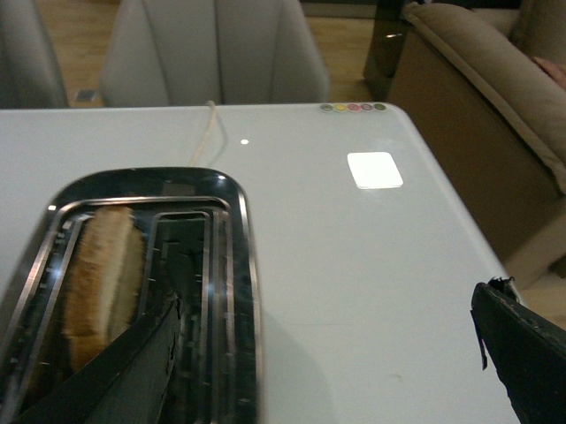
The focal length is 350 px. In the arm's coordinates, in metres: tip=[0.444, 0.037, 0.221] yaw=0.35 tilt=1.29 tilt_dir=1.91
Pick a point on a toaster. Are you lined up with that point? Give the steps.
Toaster: at (240, 266)
Where the gripper would land if it went straight down: below the image
Offset right in the image ≈ -0.033 m
Offset up in the image ≈ 0.084 m
Image right, in the arm's axes = (cos(yaw), sin(yaw)) = (cos(0.35), sin(0.35)) = (0.939, 0.343)
Image up, in the arm's axes = (-sin(yaw), cos(yaw)) = (-0.343, 0.939)
Move = offset right · image right + offset up · image up = -0.033 · (0.939, 0.343) + 0.084 · (-0.343, 0.939) = (-0.060, 0.068) m
Goal = tip + move = (0.444, 0.037) + (-0.060, 0.068) = (0.384, 0.105) m
Distance to move = √((-0.060)² + 0.068²) = 0.091 m
Lined up (within 0.02 m)? 0.091 ≥ 0.02, so no
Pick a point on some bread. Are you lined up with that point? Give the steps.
Bread: at (103, 275)
Where the gripper would land if it went straight down: below the image
Offset right in the image ≈ -0.102 m
Offset up in the image ≈ 0.053 m
Image right, in the arm's axes = (cos(yaw), sin(yaw)) = (cos(0.35), sin(0.35)) = (0.939, 0.343)
Image up, in the arm's axes = (-sin(yaw), cos(yaw)) = (-0.343, 0.939)
Move = offset right · image right + offset up · image up = -0.102 · (0.939, 0.343) + 0.053 · (-0.343, 0.939) = (-0.114, 0.015) m
Goal = tip + move = (0.444, 0.037) + (-0.114, 0.015) = (0.330, 0.052) m
Distance to move = √((-0.114)² + 0.015²) = 0.115 m
Lined up (within 0.02 m)? 0.115 ≥ 0.02, so no
